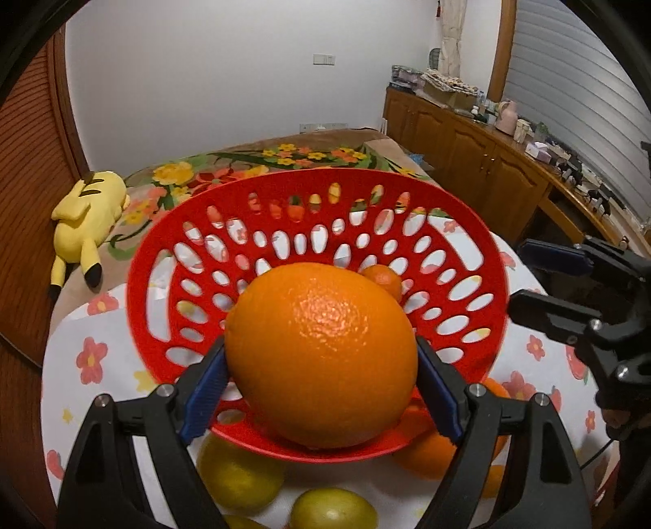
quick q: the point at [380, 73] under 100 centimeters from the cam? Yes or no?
no
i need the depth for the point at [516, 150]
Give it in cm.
About 91.0 centimeters from the camera.
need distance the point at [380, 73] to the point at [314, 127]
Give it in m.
Best guess: 0.776 meters.
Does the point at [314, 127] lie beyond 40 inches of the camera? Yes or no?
yes
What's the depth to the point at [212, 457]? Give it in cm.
The depth is 9.9 centimeters.
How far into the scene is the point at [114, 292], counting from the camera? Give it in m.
Estimated at 0.316 meters.
